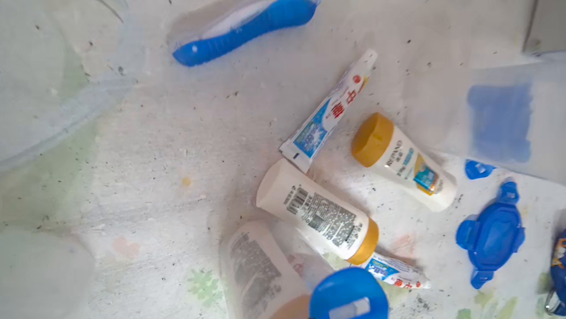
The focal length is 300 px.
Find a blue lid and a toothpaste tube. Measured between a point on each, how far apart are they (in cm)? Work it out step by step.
Blue lid: at (491, 236), depth ~ 35.9 cm
Toothpaste tube: at (302, 146), depth ~ 23.2 cm
Difference in the image plane ~ 24.4 cm
Depth difference = 35.9 - 23.2 = 12.7 cm
Straight-line distance = sqrt(difference in the image plane**2 + depth difference**2) = sqrt(24.4**2 + 12.7**2) = 27.5 cm
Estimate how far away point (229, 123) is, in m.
0.214
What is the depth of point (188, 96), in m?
0.200
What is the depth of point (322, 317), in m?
0.115
